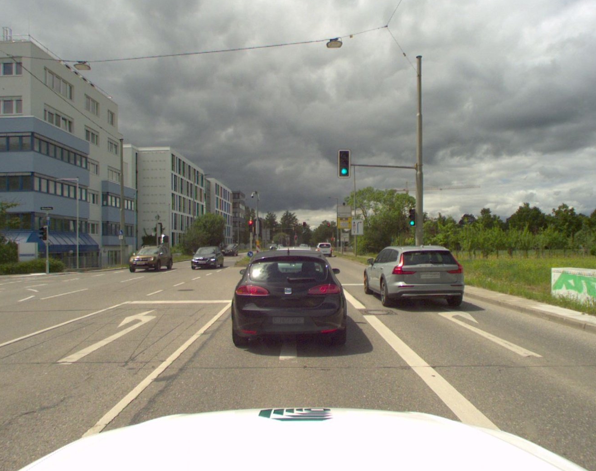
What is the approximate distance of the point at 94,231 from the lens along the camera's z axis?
54736mm

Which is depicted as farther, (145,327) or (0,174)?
(0,174)

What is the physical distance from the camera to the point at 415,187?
73.6ft

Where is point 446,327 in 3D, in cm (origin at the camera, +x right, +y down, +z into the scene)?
(258, 161, 776)

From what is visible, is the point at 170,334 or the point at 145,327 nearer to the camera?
the point at 170,334

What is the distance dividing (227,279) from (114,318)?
9967 mm

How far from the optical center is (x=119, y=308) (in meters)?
10.9

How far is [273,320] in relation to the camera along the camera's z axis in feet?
20.5

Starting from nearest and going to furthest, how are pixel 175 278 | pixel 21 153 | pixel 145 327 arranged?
pixel 145 327
pixel 175 278
pixel 21 153

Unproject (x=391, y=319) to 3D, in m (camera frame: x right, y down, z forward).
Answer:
(1.84, 1.65, 8.76)

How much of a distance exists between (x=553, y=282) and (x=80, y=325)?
38.6 ft

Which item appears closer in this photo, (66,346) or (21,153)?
(66,346)

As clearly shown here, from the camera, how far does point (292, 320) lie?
6224 mm

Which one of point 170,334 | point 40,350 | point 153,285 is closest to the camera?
point 40,350

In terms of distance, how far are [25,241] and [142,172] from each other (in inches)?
1618

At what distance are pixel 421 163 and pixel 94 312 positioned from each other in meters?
17.1

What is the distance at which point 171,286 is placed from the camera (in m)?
16.7

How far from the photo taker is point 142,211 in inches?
3070

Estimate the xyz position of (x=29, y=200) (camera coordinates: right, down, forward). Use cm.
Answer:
(-2462, -318, 3969)

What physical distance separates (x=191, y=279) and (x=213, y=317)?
1084 centimetres

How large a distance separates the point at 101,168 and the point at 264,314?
182 feet

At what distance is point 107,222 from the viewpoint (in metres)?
54.8

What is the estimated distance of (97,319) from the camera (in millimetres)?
9243
